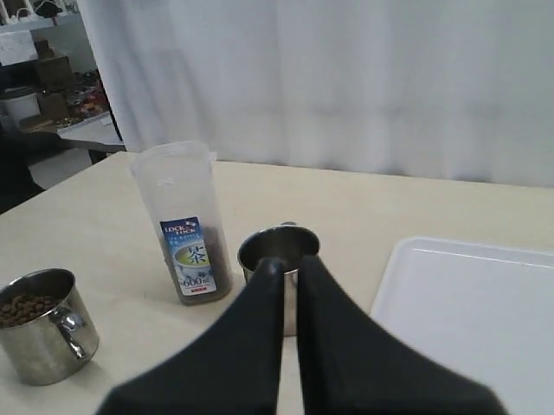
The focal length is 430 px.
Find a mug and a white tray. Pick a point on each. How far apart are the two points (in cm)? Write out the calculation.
Mug: at (47, 347), depth ≈ 39.8 cm
White tray: at (472, 306), depth ≈ 43.7 cm
Difference in the image plane ≈ 41.2 cm
Depth difference = 43.7 - 39.8 = 3.9 cm
Straight-line distance = √(difference in the image plane² + depth difference²) = √(41.2² + 3.9²) = 41.4 cm
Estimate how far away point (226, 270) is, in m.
0.482
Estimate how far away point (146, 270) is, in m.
0.563
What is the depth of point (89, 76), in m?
2.053
